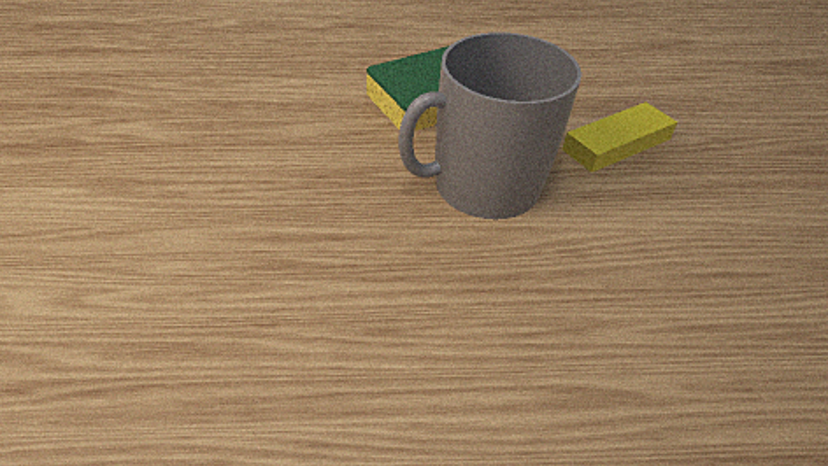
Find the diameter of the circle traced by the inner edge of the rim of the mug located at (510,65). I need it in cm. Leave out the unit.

8

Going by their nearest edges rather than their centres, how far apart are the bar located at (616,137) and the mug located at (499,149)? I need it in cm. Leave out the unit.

4

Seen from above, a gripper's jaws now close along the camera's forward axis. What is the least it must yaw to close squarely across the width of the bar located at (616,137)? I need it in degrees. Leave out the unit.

34

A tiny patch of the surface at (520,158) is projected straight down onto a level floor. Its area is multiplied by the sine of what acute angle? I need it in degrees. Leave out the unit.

3

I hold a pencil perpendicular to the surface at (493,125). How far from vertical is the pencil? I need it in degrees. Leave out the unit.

89

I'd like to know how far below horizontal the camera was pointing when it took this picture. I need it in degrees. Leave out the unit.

44

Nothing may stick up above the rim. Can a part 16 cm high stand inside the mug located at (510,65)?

no

